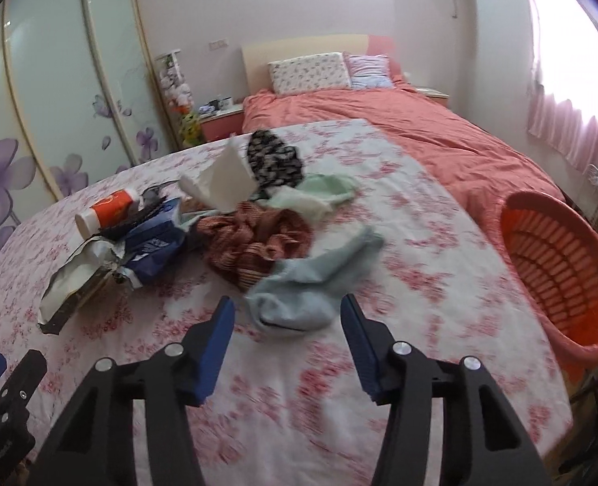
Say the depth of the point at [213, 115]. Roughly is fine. 188 cm.
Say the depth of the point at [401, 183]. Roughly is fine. 28 cm.
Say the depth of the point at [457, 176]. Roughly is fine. 72 cm.
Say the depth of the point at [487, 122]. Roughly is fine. 205 cm.
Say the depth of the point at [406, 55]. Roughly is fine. 191 cm.
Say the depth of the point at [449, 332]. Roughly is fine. 14 cm.
